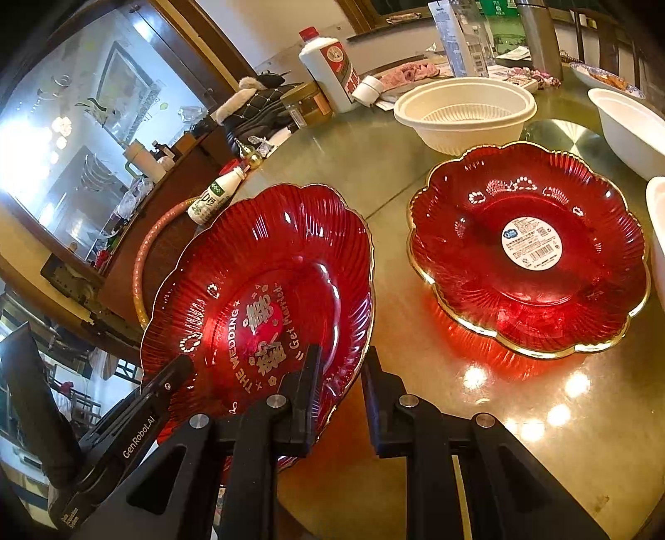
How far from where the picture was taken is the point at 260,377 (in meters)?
0.162

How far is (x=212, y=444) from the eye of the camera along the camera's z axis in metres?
0.060

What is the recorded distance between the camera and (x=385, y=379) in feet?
0.300

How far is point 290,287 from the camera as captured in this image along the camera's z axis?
0.605 feet

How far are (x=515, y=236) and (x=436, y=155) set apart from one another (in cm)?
16.7

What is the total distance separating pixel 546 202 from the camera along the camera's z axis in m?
0.128

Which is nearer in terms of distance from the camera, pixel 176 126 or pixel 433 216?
pixel 433 216

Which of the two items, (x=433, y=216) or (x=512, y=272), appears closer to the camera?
(x=512, y=272)

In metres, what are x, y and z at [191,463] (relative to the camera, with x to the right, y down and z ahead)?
(-0.039, 0.047, 0.047)

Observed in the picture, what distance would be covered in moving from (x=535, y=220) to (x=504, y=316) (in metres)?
0.083

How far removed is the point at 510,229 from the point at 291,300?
15.9 centimetres

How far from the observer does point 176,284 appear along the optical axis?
19.4cm

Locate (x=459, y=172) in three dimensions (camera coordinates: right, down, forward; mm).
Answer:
(83, -79, 151)

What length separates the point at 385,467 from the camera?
0.434ft

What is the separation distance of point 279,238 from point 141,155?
1.213 metres

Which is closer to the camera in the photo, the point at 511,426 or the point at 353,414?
the point at 511,426

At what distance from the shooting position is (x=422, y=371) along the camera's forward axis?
0.156 meters

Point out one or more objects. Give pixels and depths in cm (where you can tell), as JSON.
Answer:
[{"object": "jar", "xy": [307, 104], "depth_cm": 36.0}, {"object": "cream ribbed bowl", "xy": [464, 111], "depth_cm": 22.2}, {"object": "white bottle", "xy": [328, 70], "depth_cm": 31.6}, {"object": "glass turntable", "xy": [395, 175]}]
